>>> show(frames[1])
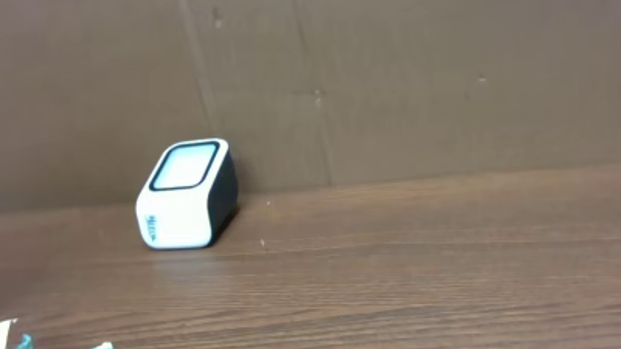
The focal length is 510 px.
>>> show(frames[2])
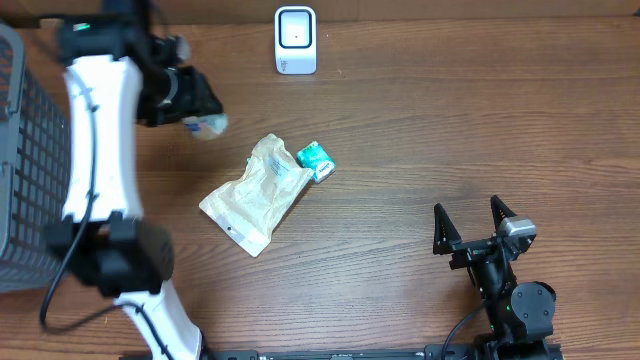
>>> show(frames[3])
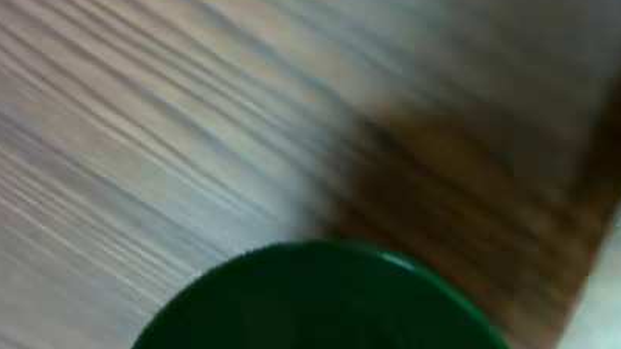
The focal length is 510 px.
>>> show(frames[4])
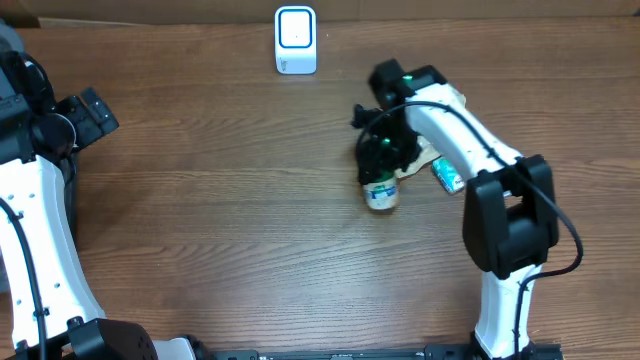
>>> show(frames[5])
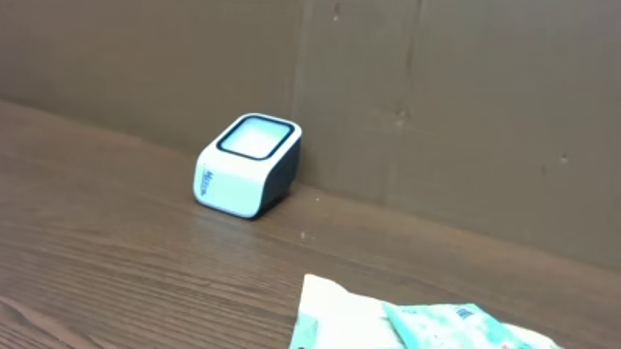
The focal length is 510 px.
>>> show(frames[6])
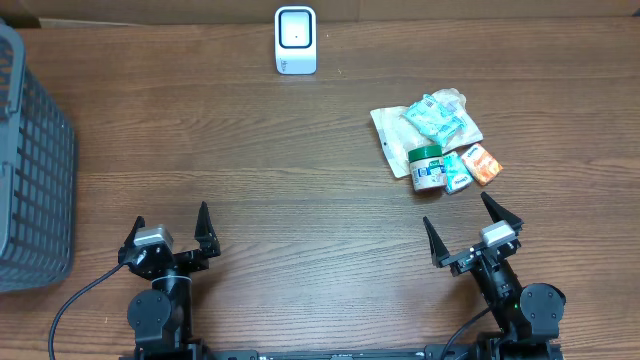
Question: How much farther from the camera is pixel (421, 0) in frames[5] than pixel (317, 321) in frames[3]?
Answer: 49.4 cm

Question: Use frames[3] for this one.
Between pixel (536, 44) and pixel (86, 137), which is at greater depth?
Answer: Pixel (86, 137)

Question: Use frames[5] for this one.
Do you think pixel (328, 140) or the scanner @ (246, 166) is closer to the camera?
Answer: The scanner @ (246, 166)

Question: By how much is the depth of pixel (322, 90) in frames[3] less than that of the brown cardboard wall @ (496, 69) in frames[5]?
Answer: 42.1 cm

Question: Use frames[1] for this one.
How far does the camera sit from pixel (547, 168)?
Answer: 57.9 cm

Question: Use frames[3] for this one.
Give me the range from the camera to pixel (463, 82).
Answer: 11.7 cm

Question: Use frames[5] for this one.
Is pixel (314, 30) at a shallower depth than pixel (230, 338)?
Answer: Nope

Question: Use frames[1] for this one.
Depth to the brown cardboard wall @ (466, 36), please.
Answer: 54.7 cm

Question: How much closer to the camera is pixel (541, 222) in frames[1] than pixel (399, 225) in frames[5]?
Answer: 13.1 cm

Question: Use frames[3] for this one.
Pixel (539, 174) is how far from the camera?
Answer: 12.0 cm

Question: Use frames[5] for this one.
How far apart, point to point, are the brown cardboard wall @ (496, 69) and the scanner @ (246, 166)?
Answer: 29.4 cm

